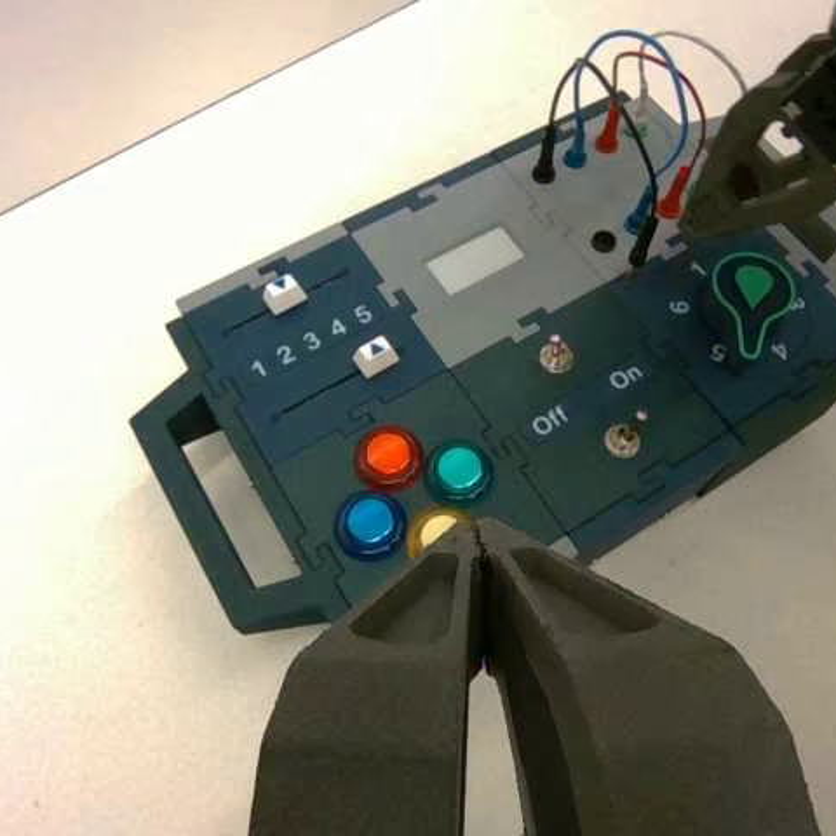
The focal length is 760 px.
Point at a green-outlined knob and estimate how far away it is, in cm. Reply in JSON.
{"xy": [753, 288], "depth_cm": 37.2}
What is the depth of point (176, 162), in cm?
53.3
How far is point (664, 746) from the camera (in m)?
0.070
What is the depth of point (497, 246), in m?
0.407
